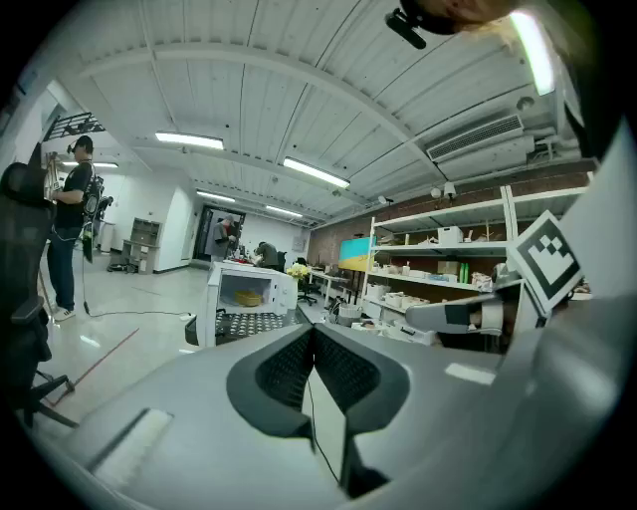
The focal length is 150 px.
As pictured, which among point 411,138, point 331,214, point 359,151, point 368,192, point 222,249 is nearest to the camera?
point 411,138

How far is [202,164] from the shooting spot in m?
2.89

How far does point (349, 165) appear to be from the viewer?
2575 mm

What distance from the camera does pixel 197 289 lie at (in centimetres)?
281.4

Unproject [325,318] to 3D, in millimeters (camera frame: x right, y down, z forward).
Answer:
(210, 1217, 2661)

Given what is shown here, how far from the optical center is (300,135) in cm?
200.3

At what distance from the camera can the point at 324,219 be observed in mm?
5482

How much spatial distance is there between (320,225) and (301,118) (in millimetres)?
4061

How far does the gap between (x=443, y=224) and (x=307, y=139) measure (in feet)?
8.21

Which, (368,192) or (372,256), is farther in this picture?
(368,192)

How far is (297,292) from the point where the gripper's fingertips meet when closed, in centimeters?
99.7

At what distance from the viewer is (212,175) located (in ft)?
11.33

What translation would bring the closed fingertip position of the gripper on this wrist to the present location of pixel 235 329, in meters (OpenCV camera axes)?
(-0.377, 0.301, 0.498)

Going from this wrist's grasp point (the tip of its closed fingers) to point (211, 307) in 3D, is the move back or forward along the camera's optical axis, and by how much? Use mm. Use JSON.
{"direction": "forward", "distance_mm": 249}

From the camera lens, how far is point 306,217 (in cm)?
553.5

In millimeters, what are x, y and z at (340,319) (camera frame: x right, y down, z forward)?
(411, 1041, 2224)

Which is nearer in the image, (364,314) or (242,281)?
(242,281)

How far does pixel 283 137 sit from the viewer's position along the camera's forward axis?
81.60 inches

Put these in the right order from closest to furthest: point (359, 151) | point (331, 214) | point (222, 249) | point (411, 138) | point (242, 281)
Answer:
point (242, 281)
point (411, 138)
point (359, 151)
point (222, 249)
point (331, 214)

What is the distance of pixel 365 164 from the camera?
2.45m

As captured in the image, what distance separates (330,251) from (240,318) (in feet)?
14.35

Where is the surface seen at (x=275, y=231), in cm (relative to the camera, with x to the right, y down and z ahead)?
(-147.7, -80.6, 547.7)

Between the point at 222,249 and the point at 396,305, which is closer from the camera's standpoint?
the point at 396,305

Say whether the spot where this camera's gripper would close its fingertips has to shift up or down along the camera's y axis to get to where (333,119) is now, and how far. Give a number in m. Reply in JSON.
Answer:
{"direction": "up", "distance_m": 1.851}

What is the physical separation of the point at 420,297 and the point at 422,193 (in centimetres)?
195.6

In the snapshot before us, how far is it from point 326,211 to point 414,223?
353.0cm

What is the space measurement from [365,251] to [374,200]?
1649 mm
